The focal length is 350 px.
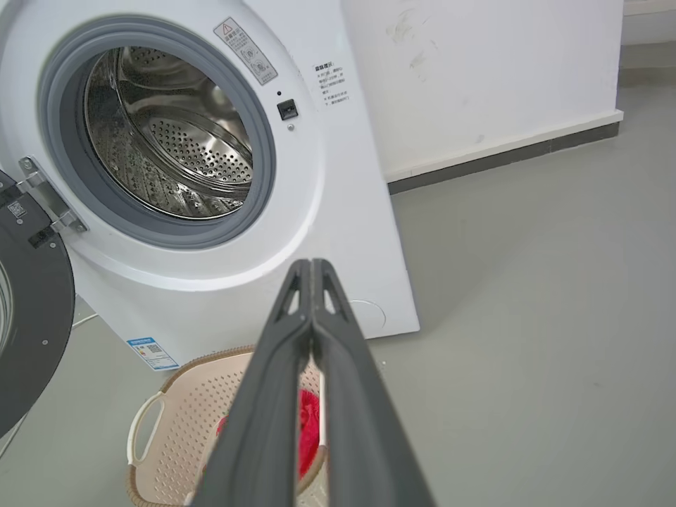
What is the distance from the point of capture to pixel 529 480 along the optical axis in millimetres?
484

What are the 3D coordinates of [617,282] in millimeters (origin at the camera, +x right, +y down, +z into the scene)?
(509, 53, 678)

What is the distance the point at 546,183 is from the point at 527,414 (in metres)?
0.66

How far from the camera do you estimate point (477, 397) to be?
1.935 ft

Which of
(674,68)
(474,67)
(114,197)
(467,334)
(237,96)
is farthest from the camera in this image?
(674,68)

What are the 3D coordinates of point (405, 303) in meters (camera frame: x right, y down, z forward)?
(0.118, 0.088, 0.635)

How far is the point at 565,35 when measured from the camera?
89.8 cm

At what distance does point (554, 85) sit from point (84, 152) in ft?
3.66

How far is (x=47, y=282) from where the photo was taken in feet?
1.64

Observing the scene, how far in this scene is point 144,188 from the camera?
769mm

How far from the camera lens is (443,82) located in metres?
0.95

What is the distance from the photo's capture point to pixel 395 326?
67.2cm

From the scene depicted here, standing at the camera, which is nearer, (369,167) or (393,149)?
(369,167)

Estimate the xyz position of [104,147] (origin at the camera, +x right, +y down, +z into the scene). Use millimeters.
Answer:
(-480, -219, 668)

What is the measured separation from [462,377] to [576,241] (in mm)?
410

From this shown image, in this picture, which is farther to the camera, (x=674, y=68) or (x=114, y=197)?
(x=674, y=68)

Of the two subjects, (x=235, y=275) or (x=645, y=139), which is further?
(x=645, y=139)

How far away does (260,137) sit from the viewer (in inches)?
18.26

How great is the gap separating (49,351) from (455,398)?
65.9cm

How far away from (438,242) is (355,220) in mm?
448

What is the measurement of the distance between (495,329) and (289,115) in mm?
528

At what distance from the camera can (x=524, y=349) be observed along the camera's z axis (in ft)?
2.07

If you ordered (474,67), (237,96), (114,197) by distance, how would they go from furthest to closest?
(474,67) → (114,197) → (237,96)
